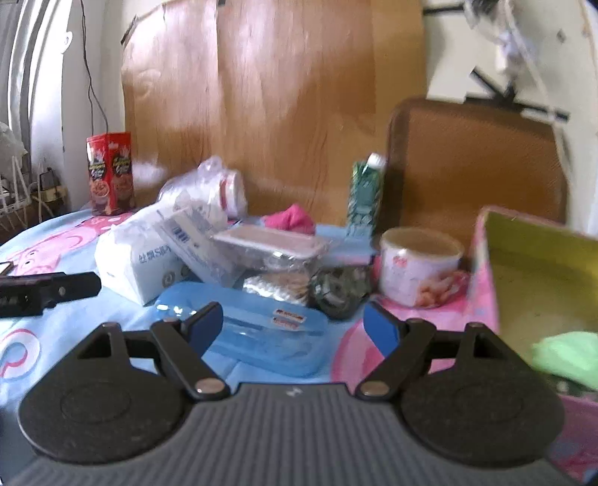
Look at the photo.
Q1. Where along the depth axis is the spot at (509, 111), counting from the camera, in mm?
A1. 327

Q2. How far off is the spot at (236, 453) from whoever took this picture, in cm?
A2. 3.7

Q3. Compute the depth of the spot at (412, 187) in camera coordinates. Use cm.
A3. 43.4

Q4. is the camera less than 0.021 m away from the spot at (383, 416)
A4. no

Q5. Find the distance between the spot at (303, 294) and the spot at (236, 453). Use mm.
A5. 196

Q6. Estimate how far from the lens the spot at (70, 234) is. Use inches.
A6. 16.4

